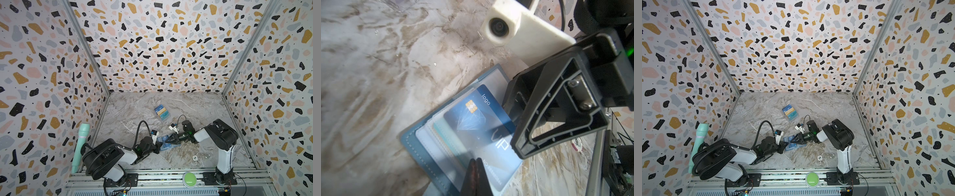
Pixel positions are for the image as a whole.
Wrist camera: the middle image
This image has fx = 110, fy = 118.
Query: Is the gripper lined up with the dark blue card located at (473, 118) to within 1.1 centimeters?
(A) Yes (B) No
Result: (B)
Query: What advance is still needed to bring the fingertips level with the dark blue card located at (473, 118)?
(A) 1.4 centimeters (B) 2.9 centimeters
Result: (B)
